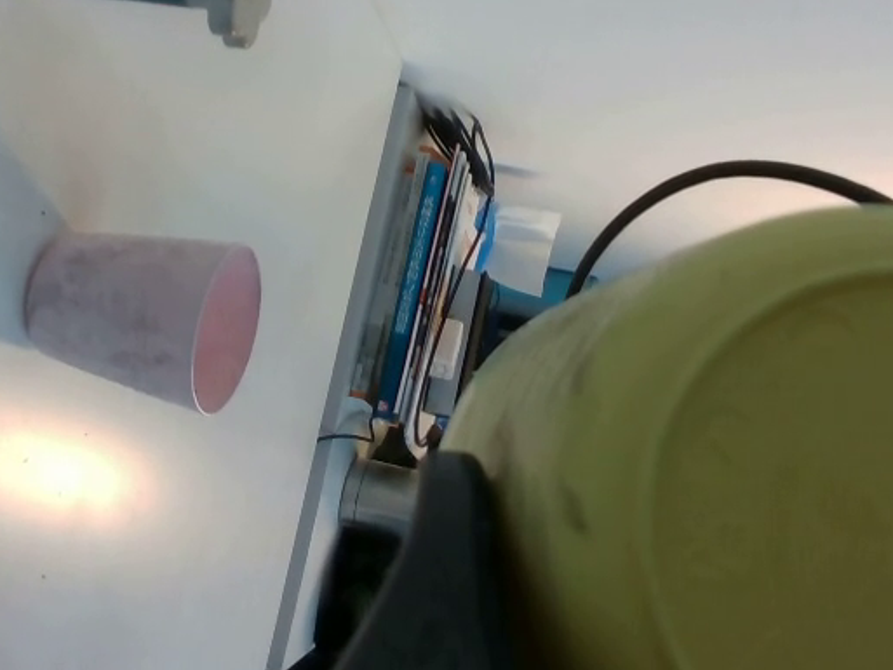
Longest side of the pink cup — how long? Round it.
4 inches
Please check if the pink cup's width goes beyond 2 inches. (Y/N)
Y
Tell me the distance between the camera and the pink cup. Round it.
17 inches
